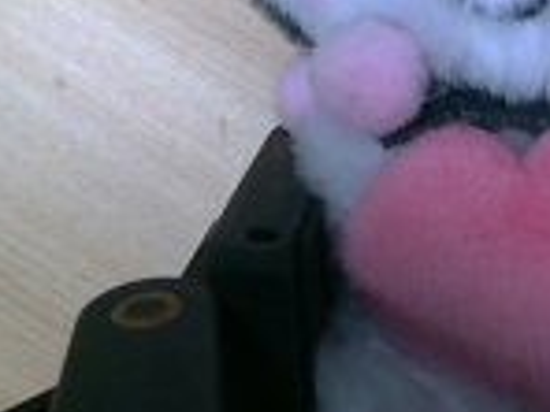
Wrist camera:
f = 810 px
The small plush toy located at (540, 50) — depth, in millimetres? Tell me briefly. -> Maybe 67 millimetres.
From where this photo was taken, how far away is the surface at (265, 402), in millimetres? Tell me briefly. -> It's 82 millimetres away.
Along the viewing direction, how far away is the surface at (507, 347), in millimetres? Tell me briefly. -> Close to 71 millimetres.
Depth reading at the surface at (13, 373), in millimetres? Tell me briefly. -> 189 millimetres.
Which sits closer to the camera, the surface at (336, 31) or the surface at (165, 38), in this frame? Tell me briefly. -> The surface at (336, 31).
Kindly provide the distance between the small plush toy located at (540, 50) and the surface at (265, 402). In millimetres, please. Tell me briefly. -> 43 millimetres
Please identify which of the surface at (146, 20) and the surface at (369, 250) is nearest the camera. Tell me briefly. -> The surface at (369, 250) is in front.
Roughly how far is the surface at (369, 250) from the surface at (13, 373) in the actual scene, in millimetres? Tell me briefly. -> 131 millimetres
